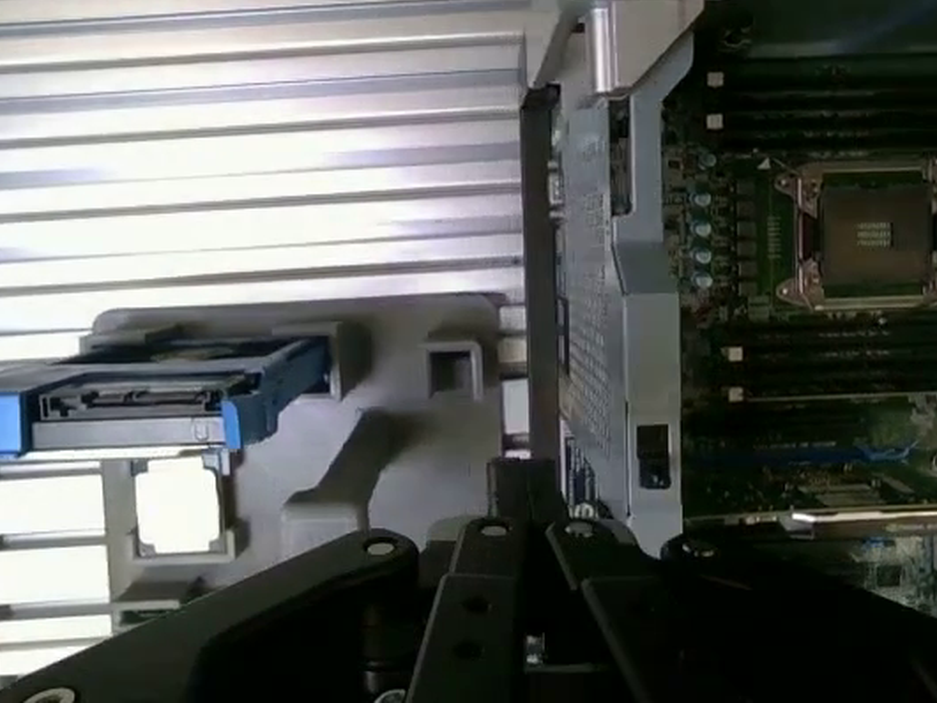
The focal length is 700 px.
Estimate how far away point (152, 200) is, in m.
0.376
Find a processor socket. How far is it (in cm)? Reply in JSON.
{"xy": [877, 225], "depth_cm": 35.7}
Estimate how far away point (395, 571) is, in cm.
10.3
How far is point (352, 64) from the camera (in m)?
0.373
